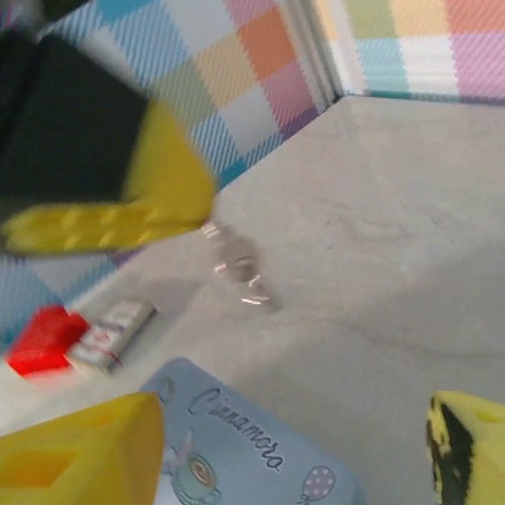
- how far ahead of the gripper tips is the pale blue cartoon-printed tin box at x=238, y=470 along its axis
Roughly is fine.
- About 4 in.
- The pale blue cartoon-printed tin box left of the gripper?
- Yes.
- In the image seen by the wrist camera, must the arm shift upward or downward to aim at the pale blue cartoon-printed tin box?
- Down.
